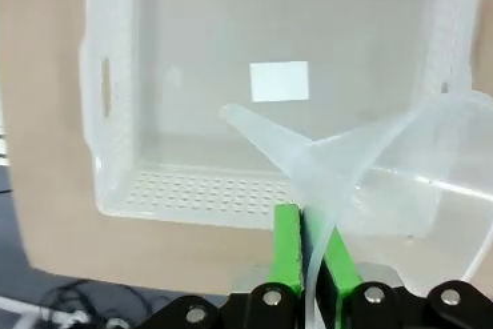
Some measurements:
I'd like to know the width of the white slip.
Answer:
3.5cm or so.
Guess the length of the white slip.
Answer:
Roughly 5.1cm at its longest.
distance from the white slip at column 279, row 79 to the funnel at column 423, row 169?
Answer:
About 26.2cm, straight-line.
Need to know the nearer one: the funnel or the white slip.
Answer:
The funnel, by the look of it.
